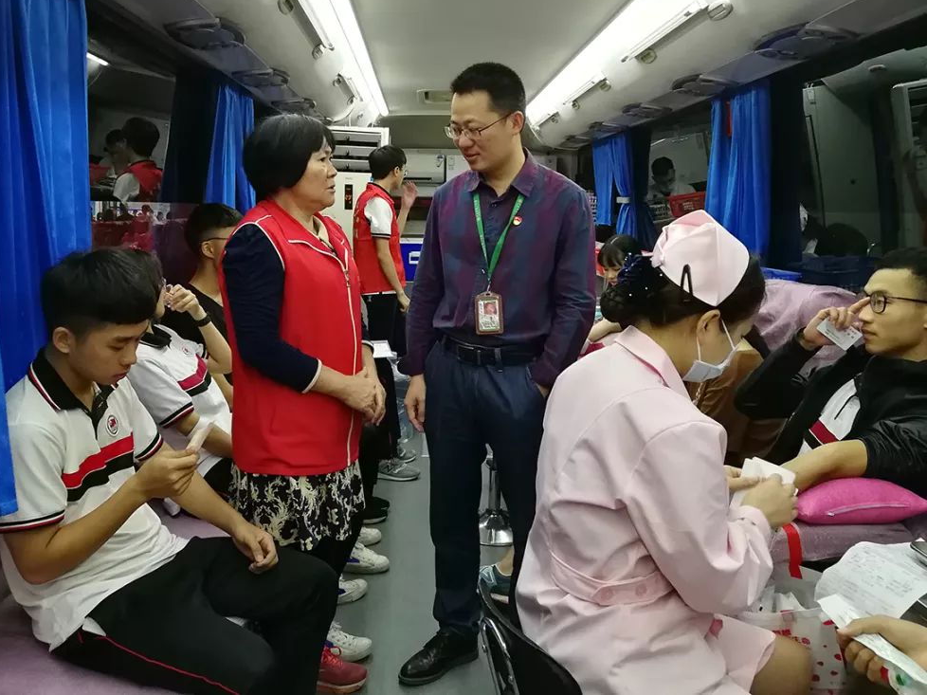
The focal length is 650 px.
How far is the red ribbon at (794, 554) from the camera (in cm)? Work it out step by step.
Endpoints: (790, 523), (797, 578)
Actual size ≈ 15.1 cm
Size in pixels = √((797 − 790)² + (578 − 523)²) = 55 px
Depth = focal length × actual size / size in pixels = 650 × 15.1 / 55 = 178.5 cm
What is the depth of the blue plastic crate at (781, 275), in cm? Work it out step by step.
Endpoints: (763, 272), (800, 276)
Actual size ≈ 22.8 cm
Size in pixels = √((800 − 763)² + (276 − 272)²) = 37 px
Depth = focal length × actual size / size in pixels = 650 × 22.8 / 37 = 400.5 cm
